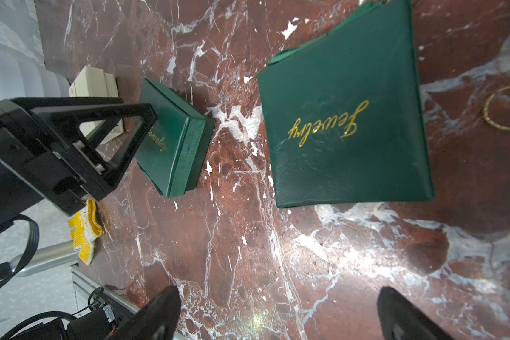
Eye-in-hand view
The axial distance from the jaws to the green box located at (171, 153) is 4.9in.
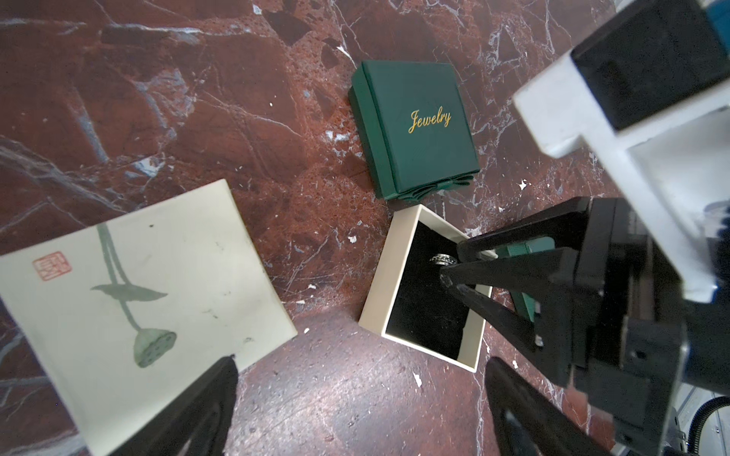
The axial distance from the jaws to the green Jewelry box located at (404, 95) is 5.3in.
